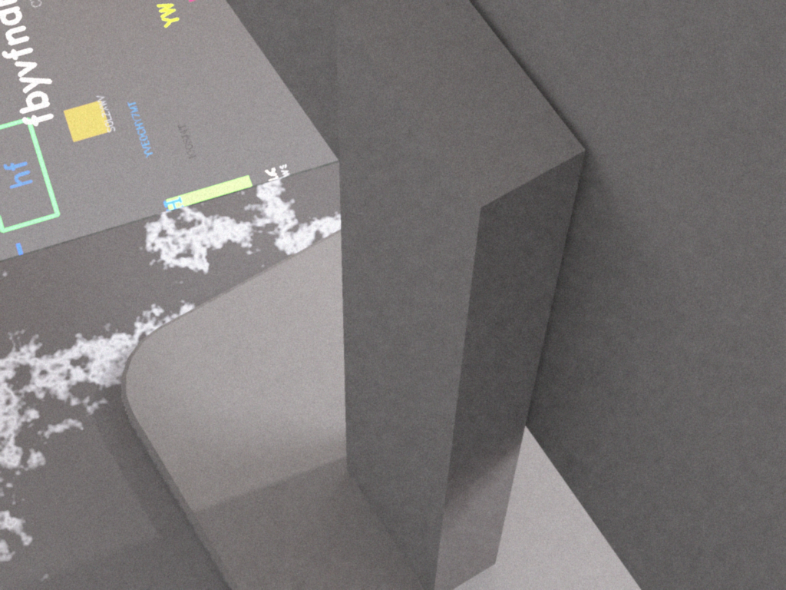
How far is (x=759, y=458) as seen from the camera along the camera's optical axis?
0.355m

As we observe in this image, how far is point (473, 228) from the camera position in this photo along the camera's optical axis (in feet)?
1.172

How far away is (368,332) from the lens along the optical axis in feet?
1.581

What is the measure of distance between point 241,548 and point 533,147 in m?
0.280

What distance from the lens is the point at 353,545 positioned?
0.597 m

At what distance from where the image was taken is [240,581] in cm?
59.1

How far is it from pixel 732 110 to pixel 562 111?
68mm

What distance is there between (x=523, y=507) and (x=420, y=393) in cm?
15.2

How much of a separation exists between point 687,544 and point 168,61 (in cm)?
118.9

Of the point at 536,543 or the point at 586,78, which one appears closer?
the point at 586,78

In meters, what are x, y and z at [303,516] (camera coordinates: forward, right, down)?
(0.601, -0.030, 0.075)

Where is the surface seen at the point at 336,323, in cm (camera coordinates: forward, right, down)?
(63.4, -2.0, 1.0)

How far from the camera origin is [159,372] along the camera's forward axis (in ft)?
2.048

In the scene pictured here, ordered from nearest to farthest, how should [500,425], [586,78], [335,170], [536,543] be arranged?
[586,78], [500,425], [536,543], [335,170]

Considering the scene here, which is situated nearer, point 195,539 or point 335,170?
point 195,539

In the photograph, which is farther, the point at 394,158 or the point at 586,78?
the point at 394,158

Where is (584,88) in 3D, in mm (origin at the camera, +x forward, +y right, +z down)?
(342, 37, -40)

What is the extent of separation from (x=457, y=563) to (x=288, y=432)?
0.277 feet

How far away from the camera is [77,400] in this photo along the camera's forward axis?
63.0cm

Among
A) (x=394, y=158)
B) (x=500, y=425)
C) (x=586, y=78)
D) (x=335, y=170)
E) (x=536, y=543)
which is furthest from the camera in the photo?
(x=335, y=170)

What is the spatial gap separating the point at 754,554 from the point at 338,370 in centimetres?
26.2

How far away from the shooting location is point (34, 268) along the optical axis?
2.142 ft

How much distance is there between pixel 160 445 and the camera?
0.612 metres
